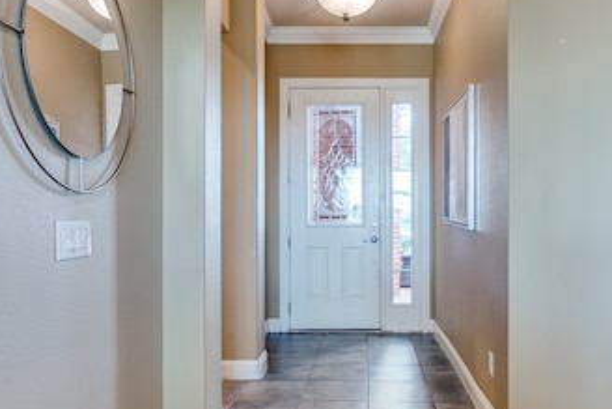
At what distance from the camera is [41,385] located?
1.54 meters

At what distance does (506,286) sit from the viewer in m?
2.25

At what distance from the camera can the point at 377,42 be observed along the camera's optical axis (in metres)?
4.71

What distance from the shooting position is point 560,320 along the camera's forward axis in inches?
80.6

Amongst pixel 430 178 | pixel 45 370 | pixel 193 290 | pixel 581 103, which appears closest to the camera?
pixel 45 370

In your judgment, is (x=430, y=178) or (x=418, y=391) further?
(x=430, y=178)

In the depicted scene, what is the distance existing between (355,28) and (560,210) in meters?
3.11

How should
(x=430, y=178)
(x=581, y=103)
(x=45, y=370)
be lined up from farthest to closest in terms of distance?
(x=430, y=178), (x=581, y=103), (x=45, y=370)

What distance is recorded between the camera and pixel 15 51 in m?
1.44

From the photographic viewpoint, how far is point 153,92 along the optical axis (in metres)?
2.28

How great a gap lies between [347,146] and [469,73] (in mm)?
1721

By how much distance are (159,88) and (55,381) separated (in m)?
1.25

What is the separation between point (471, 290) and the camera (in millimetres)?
3117

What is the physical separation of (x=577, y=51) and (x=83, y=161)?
1.86 m

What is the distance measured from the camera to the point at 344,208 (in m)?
4.69

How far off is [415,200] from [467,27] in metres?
1.83

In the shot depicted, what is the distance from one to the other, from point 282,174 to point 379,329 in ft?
5.40

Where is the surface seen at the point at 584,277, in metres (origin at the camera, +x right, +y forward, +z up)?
(1.11, 1.97, -0.29)

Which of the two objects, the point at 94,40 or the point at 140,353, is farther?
the point at 140,353

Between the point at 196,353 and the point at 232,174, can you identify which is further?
the point at 232,174

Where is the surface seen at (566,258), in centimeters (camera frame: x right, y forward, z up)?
(106, 203, -22)

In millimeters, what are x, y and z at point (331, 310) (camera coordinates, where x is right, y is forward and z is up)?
(251, 4723, -962)

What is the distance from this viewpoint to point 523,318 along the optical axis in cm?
217
